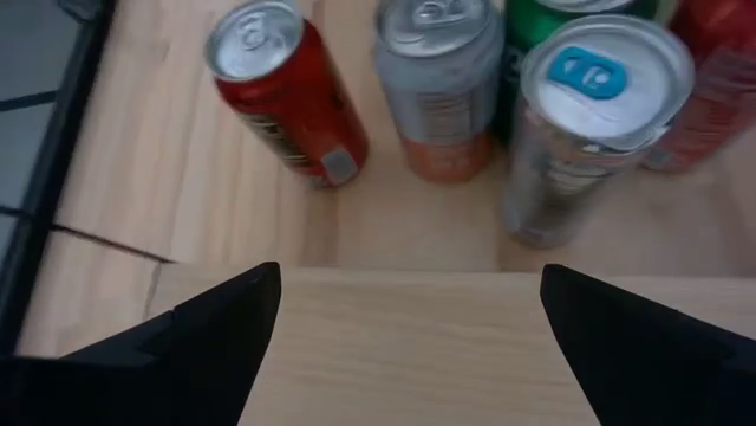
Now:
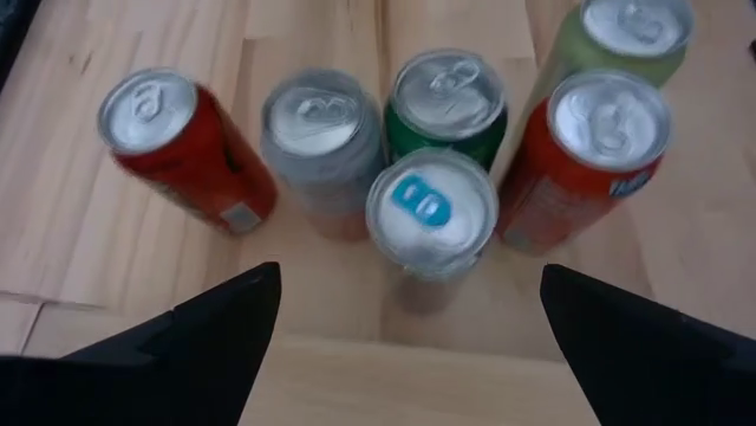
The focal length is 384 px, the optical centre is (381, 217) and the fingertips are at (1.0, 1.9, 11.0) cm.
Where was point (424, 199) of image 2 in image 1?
[591, 68]
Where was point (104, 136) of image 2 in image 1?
[212, 68]
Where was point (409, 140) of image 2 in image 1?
[540, 30]
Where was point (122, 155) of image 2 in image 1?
[229, 84]
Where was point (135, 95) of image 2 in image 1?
[241, 26]
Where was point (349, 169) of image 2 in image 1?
[473, 73]
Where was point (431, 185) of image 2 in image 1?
[597, 54]
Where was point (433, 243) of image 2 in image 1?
[609, 115]
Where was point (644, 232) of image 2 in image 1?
out of view
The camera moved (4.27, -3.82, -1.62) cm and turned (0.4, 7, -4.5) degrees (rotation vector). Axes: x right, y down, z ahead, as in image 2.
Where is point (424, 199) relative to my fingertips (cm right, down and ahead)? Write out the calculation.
In image 1: (591, 68)
Lens distortion: small
Corrected for the turn = (591, 68) rotated by (-0.4, -7, 4.5) degrees = (543, 94)
Disparity in x = 543 − 424 = 119 px
Pixels from centre = 543 − 381 = 162 px
Depth = (focal length × move right − pixels from centre × move ahead) / disparity = (384 × 4.27 − 162 × (-1.62)) / 119 = (1639.68 − (-262.44)) / 119 = 1902.12 / 119 = 16.0 cm
Right of the camera = (x − centre x) × depth / focal length = (424 − 381) × 16.0 / 384 = 1.8 cm
Down from the camera = (y − centre y) × depth / focal length = (199 − 217) × 16.0 / 384 = -0.8 cm
Offset = (right, down, depth) − fingertips = (1.8, -0.8, 16.0) − (1.0, 1.9, 11.0) = (0.8, -2.7, 5.0) cm
Between the fingers? no
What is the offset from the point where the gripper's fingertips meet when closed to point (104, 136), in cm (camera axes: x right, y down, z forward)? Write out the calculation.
In image 1: (212, 68)
Lens distortion: small
Corrected for the turn = (212, 68) rotated by (-0.4, -7, 4.5) degrees = (166, 46)
Disparity in y = 46 − 136 = -90 px
Pixels from centre = 46 − 217 = -171 px
Depth = (focal length × move down − pixels from centre × move ahead) / disparity = (384 × (-3.82) − (-171) × (-1.62)) / (-90) = (-1466.88 − 277.02) / (-90) = -1743.9 / (-90) = 19.4 cm
Right of the camera ≈ -14.2 cm
Down from the camera ≈ -4.1 cm
Offset = (right, down, depth) − fingertips = (-14.2, -4.1, 19.4) − (1.0, 1.9, 11.0) = (-15.2, -6.0, 8.4) cm
Between the fingers? no
